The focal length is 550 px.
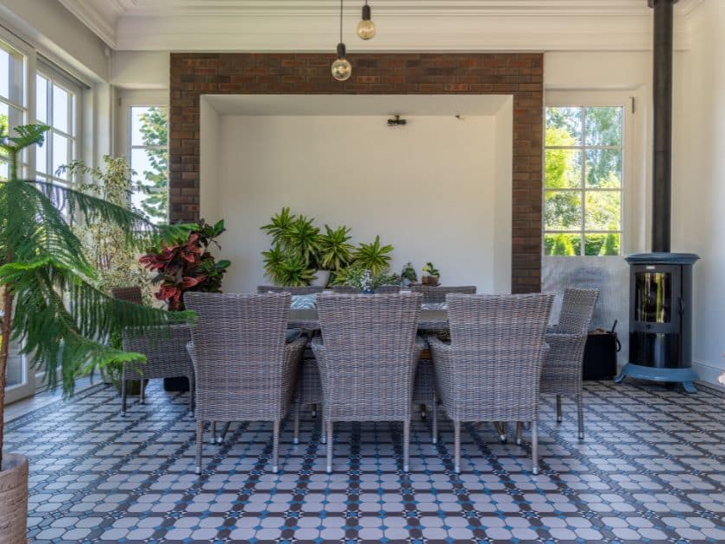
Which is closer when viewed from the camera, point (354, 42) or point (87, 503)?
point (87, 503)

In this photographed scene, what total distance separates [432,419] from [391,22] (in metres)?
3.98

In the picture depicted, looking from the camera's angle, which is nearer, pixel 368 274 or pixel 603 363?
pixel 368 274

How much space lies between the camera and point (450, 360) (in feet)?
9.36

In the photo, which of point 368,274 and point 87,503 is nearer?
point 87,503

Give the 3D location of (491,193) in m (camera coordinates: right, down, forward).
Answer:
(1.52, -0.92, 6.39)

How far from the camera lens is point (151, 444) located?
11.0 feet

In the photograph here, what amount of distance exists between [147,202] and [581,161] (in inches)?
187

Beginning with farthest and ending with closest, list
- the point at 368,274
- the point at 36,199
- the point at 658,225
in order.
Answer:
the point at 658,225, the point at 368,274, the point at 36,199

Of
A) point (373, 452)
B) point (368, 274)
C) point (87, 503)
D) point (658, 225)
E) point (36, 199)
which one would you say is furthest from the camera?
point (658, 225)

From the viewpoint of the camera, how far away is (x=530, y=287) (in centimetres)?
567

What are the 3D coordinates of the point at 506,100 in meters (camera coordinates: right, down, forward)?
(1.53, -1.82, 5.77)

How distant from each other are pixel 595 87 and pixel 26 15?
207 inches

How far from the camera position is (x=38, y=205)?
5.42ft

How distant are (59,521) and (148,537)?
0.44 meters

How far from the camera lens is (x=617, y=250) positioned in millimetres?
5922

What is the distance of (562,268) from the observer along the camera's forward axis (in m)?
5.83

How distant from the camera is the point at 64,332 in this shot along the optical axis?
160 centimetres

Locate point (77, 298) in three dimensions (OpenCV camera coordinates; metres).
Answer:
(-0.90, 0.08, 1.73)

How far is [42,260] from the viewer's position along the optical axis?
1461 mm

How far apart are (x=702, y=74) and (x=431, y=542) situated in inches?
209

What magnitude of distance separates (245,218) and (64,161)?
1.91 m

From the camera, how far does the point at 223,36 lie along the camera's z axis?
5.58 meters
